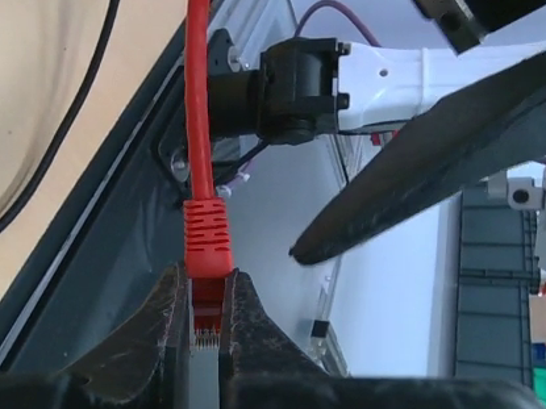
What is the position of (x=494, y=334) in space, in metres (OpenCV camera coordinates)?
(0.901, 0.535, 2.164)

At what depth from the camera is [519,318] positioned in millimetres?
2164

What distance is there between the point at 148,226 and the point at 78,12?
177 millimetres

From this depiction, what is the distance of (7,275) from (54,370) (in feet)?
0.255

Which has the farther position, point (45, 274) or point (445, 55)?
point (445, 55)

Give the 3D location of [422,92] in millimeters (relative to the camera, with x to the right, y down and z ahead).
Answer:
(121, -91, 431)

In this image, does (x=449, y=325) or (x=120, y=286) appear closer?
(x=120, y=286)

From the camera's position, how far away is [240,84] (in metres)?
0.484

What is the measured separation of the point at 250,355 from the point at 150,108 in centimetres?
39.4

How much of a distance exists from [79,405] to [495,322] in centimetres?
238.7

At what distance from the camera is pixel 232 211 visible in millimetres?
591

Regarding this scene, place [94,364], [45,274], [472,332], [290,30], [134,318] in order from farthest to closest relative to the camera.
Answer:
[472,332]
[290,30]
[45,274]
[134,318]
[94,364]

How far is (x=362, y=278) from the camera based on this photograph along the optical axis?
1.226 metres

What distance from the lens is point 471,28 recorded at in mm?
154

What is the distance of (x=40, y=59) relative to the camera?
0.329 meters

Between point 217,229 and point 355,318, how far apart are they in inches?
41.71

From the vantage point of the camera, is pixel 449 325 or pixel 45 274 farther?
pixel 449 325

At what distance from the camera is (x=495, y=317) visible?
86.55 inches

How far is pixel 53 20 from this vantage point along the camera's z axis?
34.1 centimetres

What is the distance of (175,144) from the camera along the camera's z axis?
0.471m

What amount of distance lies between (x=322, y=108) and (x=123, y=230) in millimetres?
192

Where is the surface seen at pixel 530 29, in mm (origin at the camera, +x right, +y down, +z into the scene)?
(297, -202, 625)

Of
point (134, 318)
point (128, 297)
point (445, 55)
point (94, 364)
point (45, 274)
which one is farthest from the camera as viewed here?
point (445, 55)
